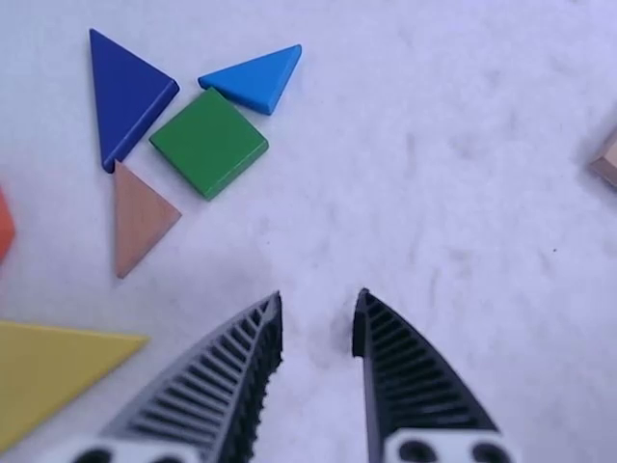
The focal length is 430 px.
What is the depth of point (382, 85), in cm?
19.7
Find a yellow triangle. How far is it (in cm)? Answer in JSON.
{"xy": [48, 364], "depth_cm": 16.5}
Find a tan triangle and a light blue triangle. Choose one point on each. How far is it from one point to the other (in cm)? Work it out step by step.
Tan triangle: at (145, 214), depth ≈ 17.9 cm
Light blue triangle: at (254, 84), depth ≈ 19.1 cm
Offset across the image ≈ 7.2 cm
Depth offset = 19.1 - 17.9 = 1.2 cm
Total distance = √(offset across the image² + depth offset²) = √(7.2² + 1.2²) = 7.3 cm
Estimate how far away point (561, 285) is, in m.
0.18
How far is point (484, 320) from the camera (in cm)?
17.4
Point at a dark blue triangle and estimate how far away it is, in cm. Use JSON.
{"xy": [133, 92], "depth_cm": 19.0}
